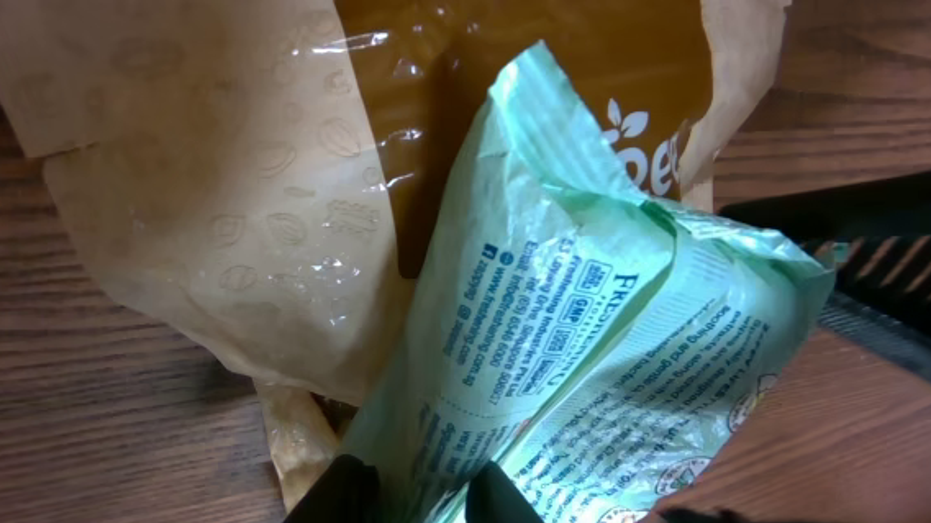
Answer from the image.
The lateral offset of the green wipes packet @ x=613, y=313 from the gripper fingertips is 2.9 centimeters to the right.
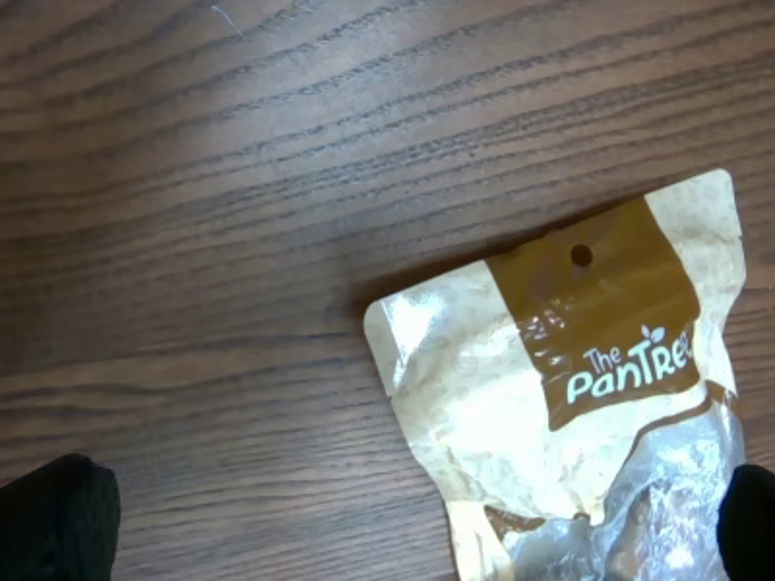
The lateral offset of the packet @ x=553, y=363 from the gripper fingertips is 4.4 centimeters to the right.
